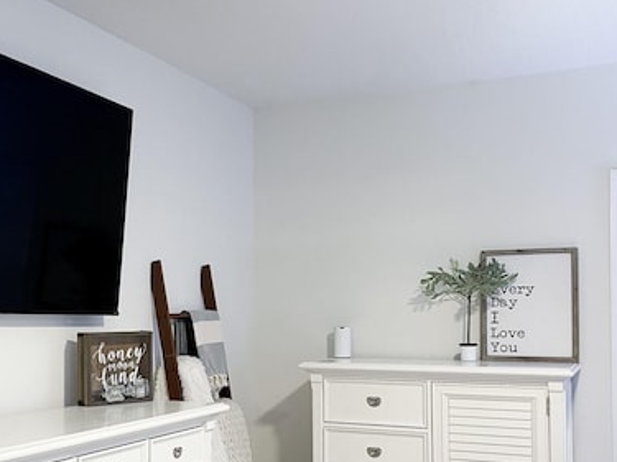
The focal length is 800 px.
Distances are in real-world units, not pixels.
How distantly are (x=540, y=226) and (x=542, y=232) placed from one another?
0.03m

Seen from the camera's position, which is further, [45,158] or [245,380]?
[245,380]

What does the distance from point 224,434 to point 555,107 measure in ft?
6.93

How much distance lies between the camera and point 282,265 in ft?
14.0

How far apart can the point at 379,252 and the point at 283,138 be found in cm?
82

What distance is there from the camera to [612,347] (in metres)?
3.59

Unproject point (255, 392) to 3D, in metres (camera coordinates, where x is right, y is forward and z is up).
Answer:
(-0.28, 4.24, -0.86)

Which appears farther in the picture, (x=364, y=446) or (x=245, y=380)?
(x=245, y=380)

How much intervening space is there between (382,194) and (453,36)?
3.28 feet

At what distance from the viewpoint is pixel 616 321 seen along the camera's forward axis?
11.8ft

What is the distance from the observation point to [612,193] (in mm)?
3661

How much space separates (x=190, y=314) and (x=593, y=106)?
2.04 meters

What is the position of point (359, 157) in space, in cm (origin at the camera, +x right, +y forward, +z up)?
(26, 416, 37)

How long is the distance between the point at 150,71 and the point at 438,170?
146 cm

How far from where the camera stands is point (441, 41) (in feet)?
11.0

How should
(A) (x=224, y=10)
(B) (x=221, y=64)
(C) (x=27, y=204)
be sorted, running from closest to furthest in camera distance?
(C) (x=27, y=204), (A) (x=224, y=10), (B) (x=221, y=64)

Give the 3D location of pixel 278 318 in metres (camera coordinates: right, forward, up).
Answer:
(-0.16, 4.24, -0.46)

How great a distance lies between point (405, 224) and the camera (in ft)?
13.2

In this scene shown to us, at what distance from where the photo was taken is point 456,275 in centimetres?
385

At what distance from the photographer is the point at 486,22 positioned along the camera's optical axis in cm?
315

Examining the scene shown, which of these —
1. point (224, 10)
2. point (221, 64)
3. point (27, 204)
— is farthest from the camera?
point (221, 64)

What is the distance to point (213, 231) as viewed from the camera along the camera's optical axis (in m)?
3.94

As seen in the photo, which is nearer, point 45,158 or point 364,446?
point 45,158
